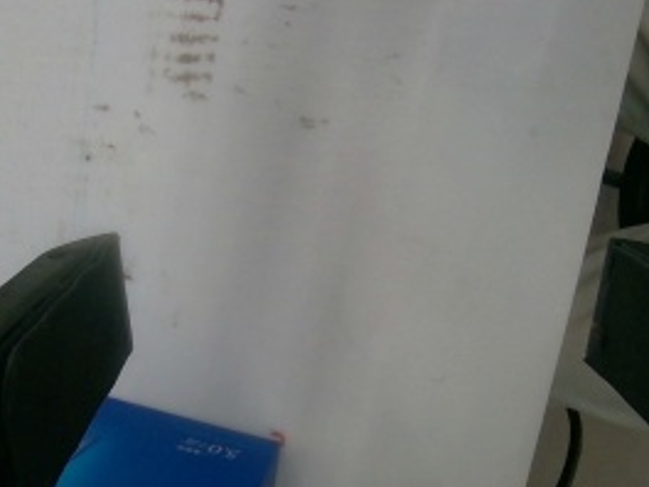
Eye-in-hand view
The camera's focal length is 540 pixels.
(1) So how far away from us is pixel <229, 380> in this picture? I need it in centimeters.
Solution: 32.5 cm.
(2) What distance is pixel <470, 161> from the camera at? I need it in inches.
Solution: That's 11.7 in.
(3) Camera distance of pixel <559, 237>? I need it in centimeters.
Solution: 29.5 cm or so.
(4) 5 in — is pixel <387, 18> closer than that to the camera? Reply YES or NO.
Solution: NO
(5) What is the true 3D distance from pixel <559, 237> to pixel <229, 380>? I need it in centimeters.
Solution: They're about 20.7 cm apart.
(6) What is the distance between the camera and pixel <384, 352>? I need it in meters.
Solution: Estimated at 0.312 m.
